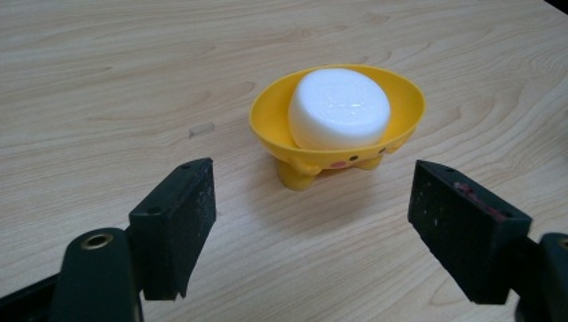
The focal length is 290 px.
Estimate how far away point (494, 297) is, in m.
0.070
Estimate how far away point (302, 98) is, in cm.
18.3
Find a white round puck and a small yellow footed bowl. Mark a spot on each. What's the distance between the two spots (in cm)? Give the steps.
White round puck: at (339, 106), depth ≈ 18.1 cm
Small yellow footed bowl: at (402, 112), depth ≈ 21.3 cm
Offset in the image plane ≈ 5.2 cm
Depth offset = 21.3 - 18.1 = 3.2 cm
Total distance = sqrt(offset in the image plane^2 + depth offset^2) = sqrt(5.2^2 + 3.2^2) = 6.1 cm
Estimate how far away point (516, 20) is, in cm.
41.1
